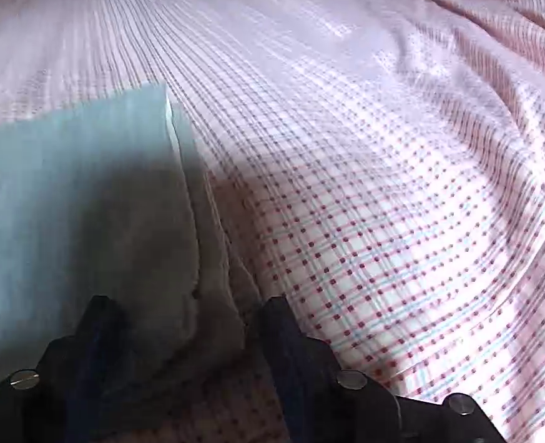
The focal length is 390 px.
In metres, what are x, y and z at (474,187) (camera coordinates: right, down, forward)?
(0.115, -0.018, 0.196)

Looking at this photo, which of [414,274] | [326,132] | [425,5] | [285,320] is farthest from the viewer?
[425,5]

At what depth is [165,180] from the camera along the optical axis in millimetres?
178

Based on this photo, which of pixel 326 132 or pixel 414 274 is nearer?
pixel 414 274

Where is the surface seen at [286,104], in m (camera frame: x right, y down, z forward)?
(0.011, -0.076, 0.248)

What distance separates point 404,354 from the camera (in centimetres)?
13.3

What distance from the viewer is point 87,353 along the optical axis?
0.085 meters

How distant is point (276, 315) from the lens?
112mm

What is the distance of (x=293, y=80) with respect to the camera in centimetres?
27.5

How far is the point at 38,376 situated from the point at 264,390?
77 mm

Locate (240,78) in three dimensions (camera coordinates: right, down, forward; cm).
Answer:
(-2.1, -10.6, 27.2)

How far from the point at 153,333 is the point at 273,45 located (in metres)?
0.286

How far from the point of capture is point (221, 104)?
0.244 meters

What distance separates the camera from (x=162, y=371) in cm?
11.8

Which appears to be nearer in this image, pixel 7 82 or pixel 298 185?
pixel 298 185

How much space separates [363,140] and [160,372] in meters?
0.170

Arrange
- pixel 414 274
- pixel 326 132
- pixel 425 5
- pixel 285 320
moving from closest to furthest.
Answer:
1. pixel 285 320
2. pixel 414 274
3. pixel 326 132
4. pixel 425 5

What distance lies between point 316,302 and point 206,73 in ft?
0.673

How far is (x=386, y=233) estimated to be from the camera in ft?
0.565

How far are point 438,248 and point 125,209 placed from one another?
14.5cm

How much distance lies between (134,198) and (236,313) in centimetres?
7.6

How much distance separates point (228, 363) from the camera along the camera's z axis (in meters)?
0.127
